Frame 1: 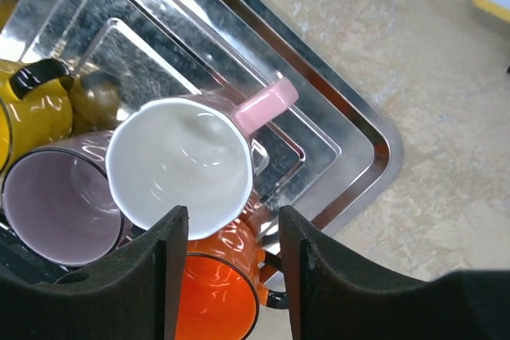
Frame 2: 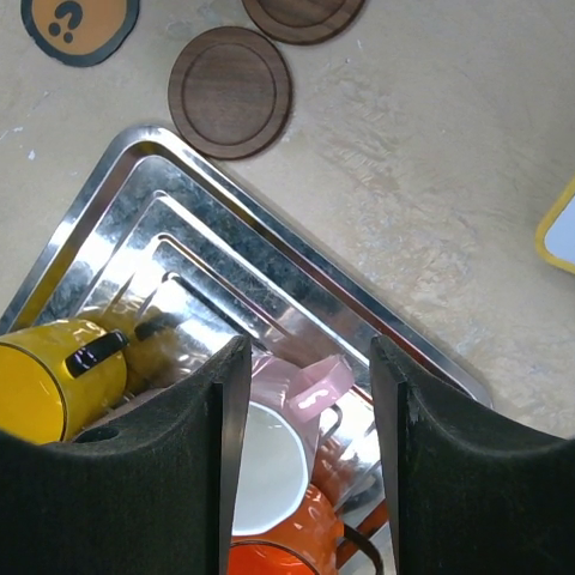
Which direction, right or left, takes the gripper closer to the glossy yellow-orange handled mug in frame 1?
left
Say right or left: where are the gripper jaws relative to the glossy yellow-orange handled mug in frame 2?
right
